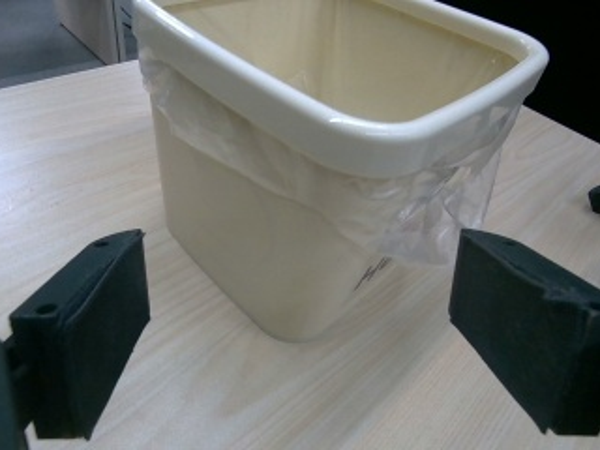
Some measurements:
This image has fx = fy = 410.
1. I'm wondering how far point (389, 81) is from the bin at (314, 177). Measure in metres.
0.161
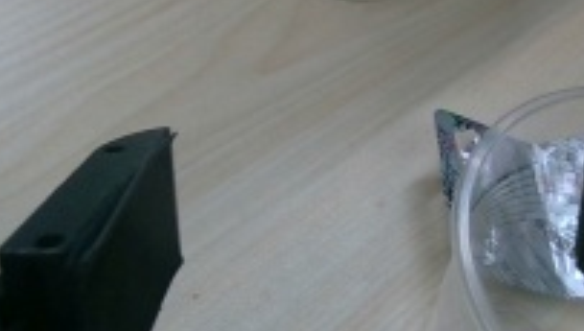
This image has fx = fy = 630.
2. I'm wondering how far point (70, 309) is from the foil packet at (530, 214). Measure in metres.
0.162
